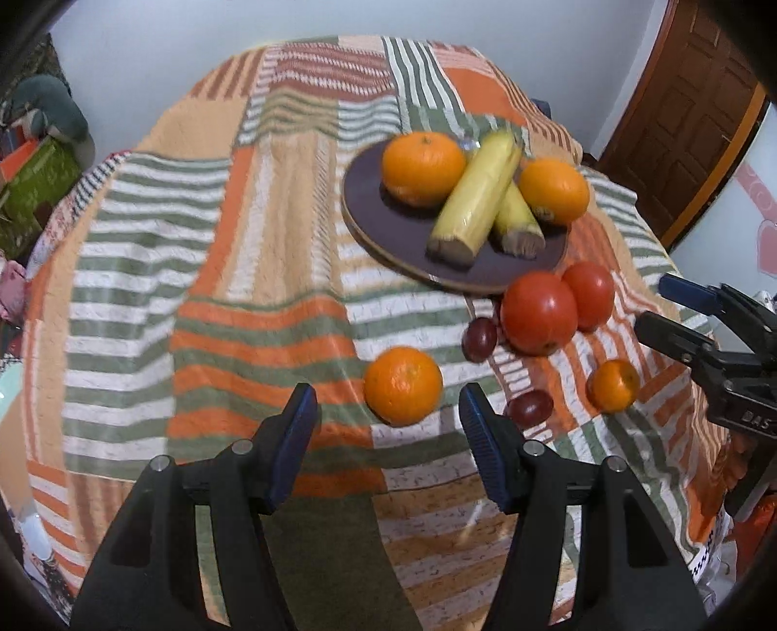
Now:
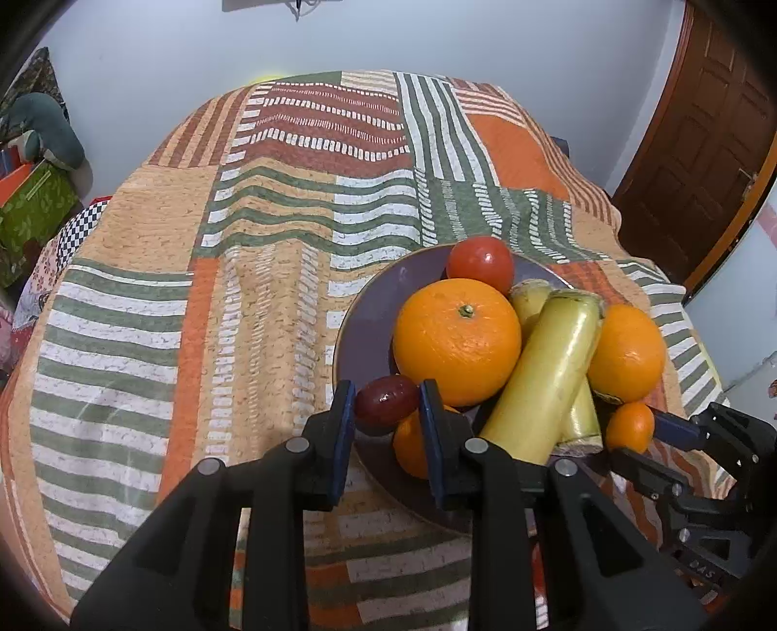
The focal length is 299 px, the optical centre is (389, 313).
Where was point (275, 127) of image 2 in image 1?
[291, 70]
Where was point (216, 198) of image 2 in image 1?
[248, 114]
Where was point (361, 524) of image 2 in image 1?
[358, 279]
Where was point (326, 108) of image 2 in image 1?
[328, 60]
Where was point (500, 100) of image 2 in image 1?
[473, 57]
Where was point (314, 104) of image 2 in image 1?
[319, 57]
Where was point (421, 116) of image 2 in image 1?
[403, 66]
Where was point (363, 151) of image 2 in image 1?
[358, 87]
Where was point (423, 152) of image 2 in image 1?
[405, 89]
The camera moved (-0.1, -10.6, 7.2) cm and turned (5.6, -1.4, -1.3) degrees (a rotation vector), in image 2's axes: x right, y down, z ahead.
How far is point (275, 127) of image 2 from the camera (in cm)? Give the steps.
Match in image 1: (291, 70)
Lens distortion: too large to triangulate
Depth: about 24.1 cm
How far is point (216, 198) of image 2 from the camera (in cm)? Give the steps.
Match in image 1: (248, 114)
Lens distortion: too large to triangulate
Depth: about 21.6 cm
